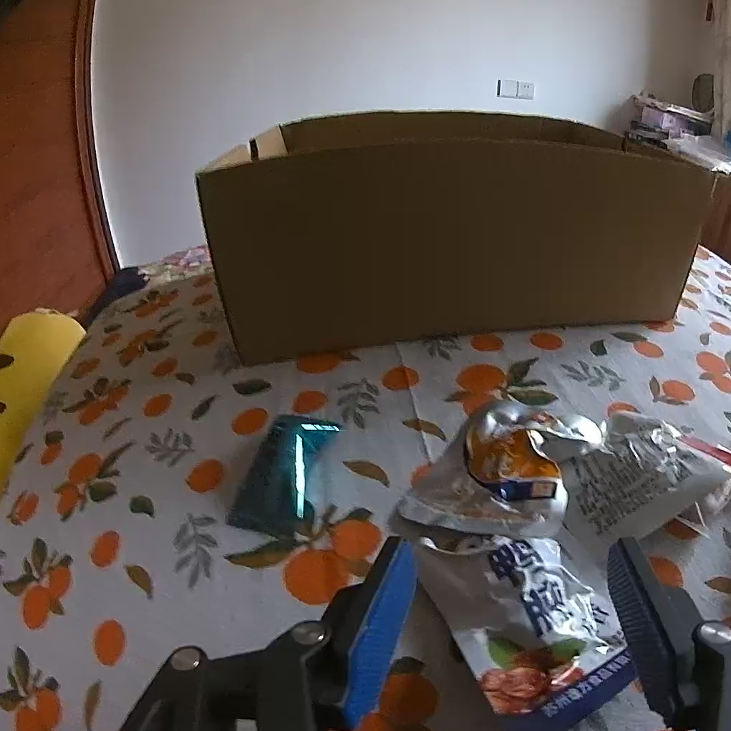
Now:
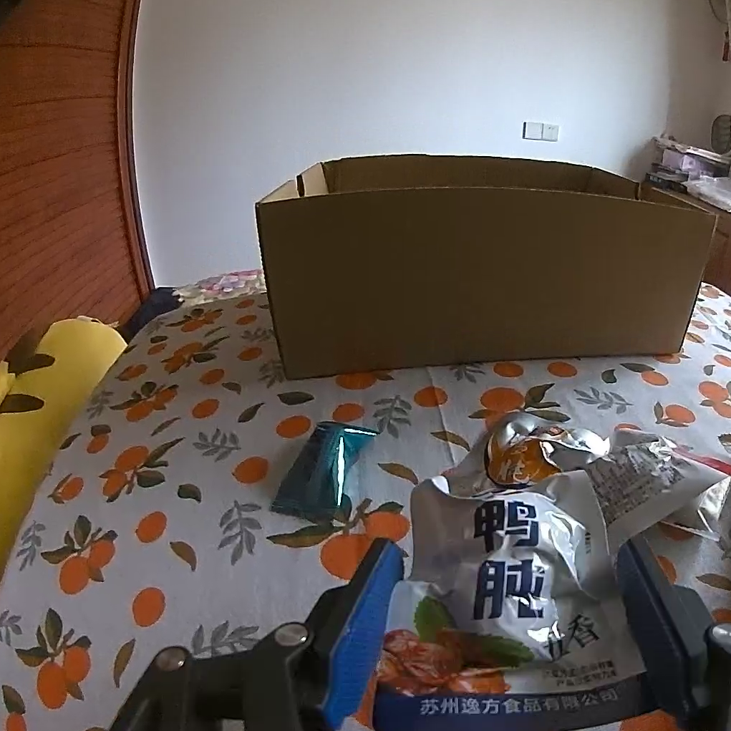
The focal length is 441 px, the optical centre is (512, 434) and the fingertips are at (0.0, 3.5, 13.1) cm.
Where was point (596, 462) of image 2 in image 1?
[593, 453]
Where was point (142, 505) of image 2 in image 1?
[96, 523]
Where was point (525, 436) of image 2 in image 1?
[510, 426]
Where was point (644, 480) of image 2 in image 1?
[647, 476]
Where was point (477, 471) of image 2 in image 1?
[456, 469]
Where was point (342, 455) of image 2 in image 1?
[301, 456]
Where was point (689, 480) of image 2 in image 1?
[698, 476]
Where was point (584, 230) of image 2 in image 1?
[570, 184]
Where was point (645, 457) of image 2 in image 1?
[648, 449]
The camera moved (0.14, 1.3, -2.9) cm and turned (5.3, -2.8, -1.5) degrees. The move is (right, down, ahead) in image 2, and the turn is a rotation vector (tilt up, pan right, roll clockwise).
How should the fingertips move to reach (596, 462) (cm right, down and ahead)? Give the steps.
Match in image 1: (593, 453)
Lens distortion: small
With the camera's turn undone = (593, 453) rotated by (-5.3, 2.8, 1.5) degrees = (615, 497)
Disparity in y = 497 - 462 = 35 px
Pixels from centre = 497 - 434 = 63 px
Depth = (focal length * move down - pixels from centre * move ahead) / disparity = (441 * 1.3 - 63 * (-2.9)) / 35 = (573.3 - (-182.7)) / 35 = 756 / 35 = 21.6 cm
Right of the camera = (x - centre x) * depth / focal length = (596 - 512) * 21.6 / 441 = 4.1 cm
Down from the camera = (y - centre y) * depth / focal length = (462 - 434) * 21.6 / 441 = 1.4 cm
From the fingertips = (right, down, depth) - fingertips = (4.1, 1.4, 21.6) - (0.0, 3.5, 13.1) = (4.1, -2.1, 8.5) cm
Would the fingertips close on that exact spot? no
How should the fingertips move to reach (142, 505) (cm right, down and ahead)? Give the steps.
Match in image 1: (96, 523)
Lens distortion: too large to triangulate
Depth by eye ≈ 17.3 cm
Right of the camera ≈ -20.0 cm
Down from the camera ≈ 3.8 cm
From the fingertips = (right, down, depth) - fingertips = (-20.0, 3.8, 17.3) - (0.0, 3.5, 13.1) = (-20.0, 0.3, 4.2) cm
Would the fingertips close on that exact spot? no
